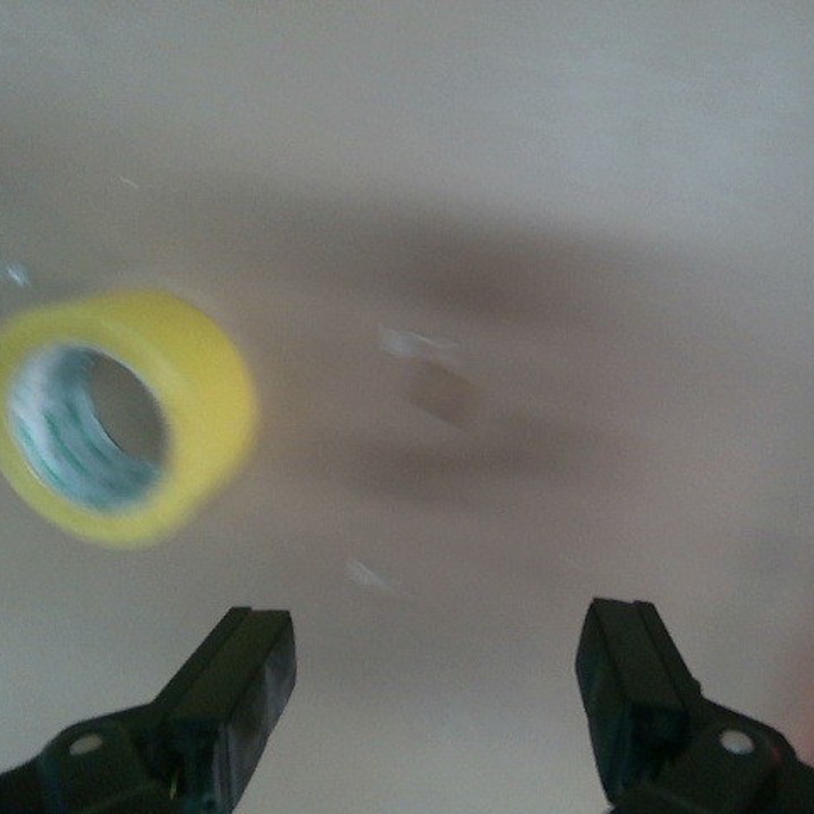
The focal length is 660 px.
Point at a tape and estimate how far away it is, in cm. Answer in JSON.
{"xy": [116, 499], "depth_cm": 30.5}
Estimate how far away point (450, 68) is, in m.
0.263
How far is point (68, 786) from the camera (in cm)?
9.2
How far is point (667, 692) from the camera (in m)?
0.129
